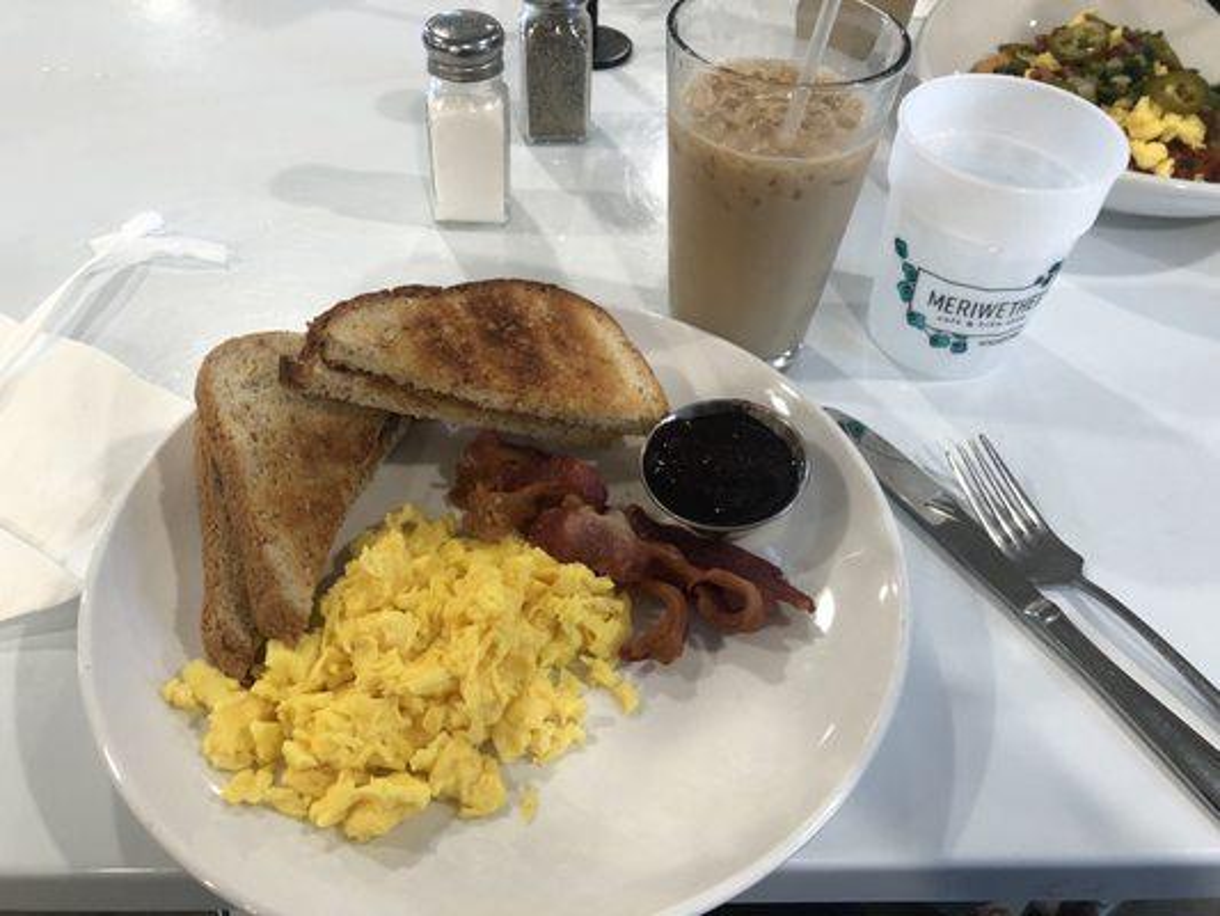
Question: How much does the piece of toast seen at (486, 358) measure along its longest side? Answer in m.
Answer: ~0.133 meters

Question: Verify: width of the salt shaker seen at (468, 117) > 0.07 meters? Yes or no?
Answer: no

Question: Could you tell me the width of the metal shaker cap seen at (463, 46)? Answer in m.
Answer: ~0.034 meters

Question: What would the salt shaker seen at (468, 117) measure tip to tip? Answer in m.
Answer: ~0.093 meters

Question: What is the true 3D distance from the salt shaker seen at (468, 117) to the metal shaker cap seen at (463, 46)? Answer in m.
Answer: ~0.042 meters

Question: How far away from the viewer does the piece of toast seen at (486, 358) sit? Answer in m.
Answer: ~0.645 meters

